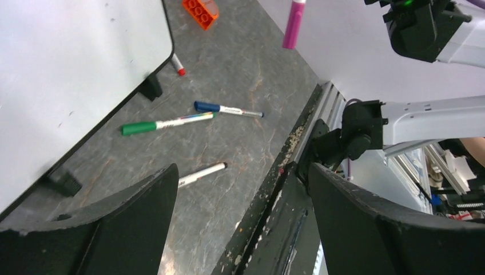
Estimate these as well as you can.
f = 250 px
<question>Suppose a lens blur is added that grows stronger with distance from the camera. Which of the red marker located at x=179, y=68 or the pink marker located at x=295, y=17 would be more blurred?</question>
<answer>the red marker</answer>
<question>If the pink marker located at x=295, y=17 got shoved toward the red marker located at x=179, y=68, would it move to the right from the camera's view?</question>
<answer>no</answer>
<question>Which is horizontally closer to the image's left edge, the blue marker located at x=202, y=107 or the pink marker located at x=295, y=17?</question>
<answer>the blue marker</answer>
<question>If the gripper slid straight sideways into the red marker located at x=179, y=68, which side of the red marker located at x=179, y=68, as the camera sees it, would take the hit, right or left?</question>
<answer>right</answer>
<question>Suppose the gripper picks items starting from the bottom of the frame and working up. Which of the pink marker located at x=295, y=17 or the blue marker located at x=202, y=107 does it pick second?</question>
<answer>the pink marker</answer>
